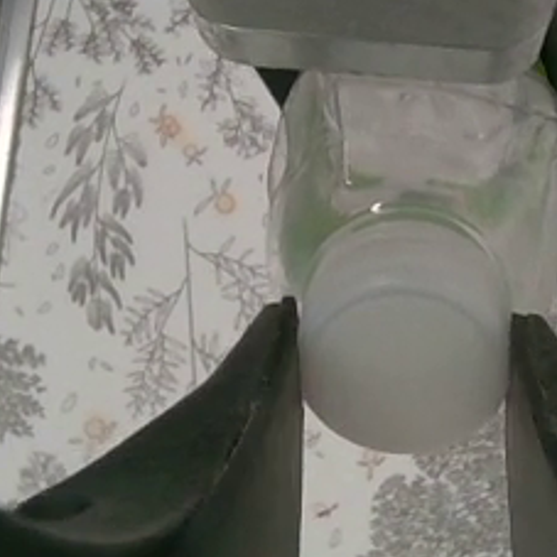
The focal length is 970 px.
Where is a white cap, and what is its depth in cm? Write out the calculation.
Position in the image: (406, 305)
Opposite edges: (404, 219), (404, 452)
Apparent size = 452 - 219 = 233 px
True size ≈ 3.5 cm
Depth = focal length * true size / apparent size = 970 * 3.5 / 233 = 14.6 cm
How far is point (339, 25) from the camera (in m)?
0.11
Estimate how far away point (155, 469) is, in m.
0.09
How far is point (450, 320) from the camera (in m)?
0.14
